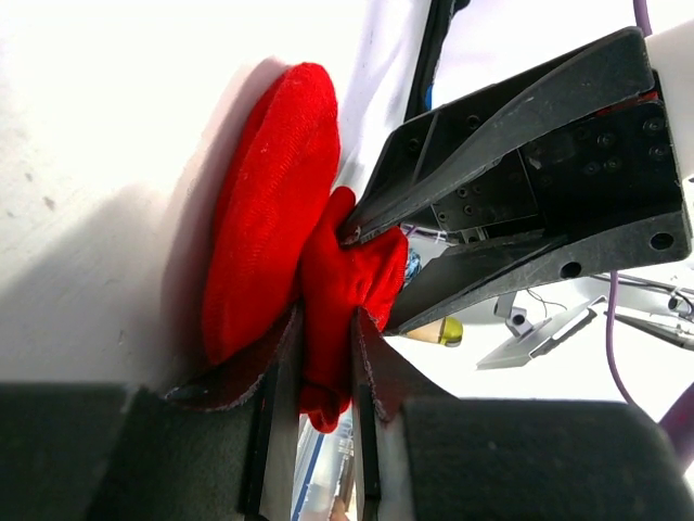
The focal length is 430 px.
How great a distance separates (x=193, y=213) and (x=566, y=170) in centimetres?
15.6

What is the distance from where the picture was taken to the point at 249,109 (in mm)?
104

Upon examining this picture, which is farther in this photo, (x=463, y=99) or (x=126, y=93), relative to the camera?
(x=463, y=99)

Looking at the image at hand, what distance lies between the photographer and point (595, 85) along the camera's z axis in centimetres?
14.5

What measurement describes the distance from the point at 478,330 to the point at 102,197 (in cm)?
102.5

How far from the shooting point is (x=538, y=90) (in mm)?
149

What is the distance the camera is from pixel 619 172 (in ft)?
0.548

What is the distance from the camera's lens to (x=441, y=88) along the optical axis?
0.707m

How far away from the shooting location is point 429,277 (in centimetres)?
19.0

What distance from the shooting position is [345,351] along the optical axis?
0.133 meters

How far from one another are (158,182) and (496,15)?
0.687 metres

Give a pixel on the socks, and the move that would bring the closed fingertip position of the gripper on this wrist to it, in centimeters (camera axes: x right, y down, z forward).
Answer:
(272,207), offset (-1.3, -3.2, -4.0)

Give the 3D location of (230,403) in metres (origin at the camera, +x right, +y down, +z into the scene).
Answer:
(-0.017, 0.021, 0.064)

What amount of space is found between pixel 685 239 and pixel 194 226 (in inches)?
6.74

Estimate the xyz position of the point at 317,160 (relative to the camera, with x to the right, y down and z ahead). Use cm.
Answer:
(-0.9, -3.1, 13.0)

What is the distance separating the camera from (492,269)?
6.75 inches

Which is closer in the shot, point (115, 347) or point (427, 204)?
point (115, 347)

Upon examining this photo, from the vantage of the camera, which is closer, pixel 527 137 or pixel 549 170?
pixel 527 137
